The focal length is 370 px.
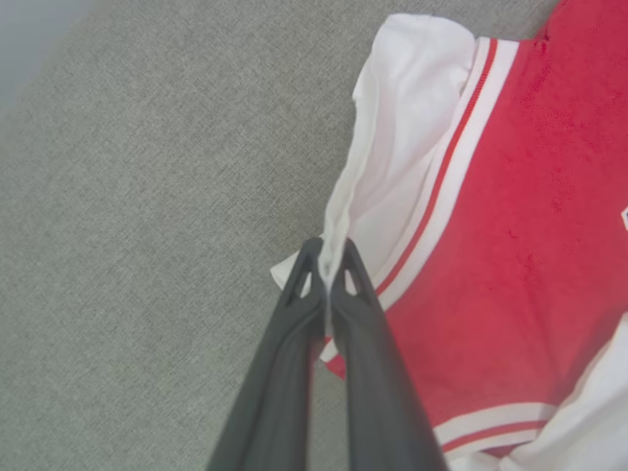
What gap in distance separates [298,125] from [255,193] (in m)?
0.042

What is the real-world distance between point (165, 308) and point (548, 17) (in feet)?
0.823

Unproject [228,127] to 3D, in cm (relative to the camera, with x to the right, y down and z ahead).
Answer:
(-4.6, -5.9, 20.0)

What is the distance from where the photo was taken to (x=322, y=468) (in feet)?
0.613

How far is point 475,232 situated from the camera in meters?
0.169

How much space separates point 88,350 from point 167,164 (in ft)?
0.368

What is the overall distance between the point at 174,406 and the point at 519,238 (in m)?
0.197

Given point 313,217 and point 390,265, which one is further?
point 313,217

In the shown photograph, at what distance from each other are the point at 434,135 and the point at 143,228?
0.161 meters

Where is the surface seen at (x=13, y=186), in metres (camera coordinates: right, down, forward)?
(-0.183, -0.030, 0.234)

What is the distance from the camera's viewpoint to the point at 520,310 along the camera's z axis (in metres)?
0.165

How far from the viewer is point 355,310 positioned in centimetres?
7.8

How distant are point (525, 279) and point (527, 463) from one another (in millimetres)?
84

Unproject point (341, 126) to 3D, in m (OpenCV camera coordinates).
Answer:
(0.015, -0.057, 0.187)

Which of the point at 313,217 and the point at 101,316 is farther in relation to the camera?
the point at 101,316

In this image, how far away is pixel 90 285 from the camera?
0.704 feet

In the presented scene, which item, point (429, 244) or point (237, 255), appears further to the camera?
point (237, 255)

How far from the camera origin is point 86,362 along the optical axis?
0.213 meters

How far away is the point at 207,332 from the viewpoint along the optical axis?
19.8cm

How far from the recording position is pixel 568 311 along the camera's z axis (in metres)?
0.162

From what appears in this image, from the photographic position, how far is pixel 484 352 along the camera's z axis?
6.58 inches
